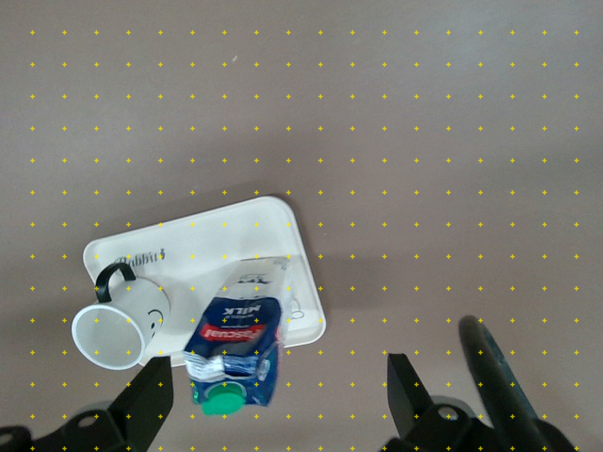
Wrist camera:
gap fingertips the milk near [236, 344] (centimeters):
15.7
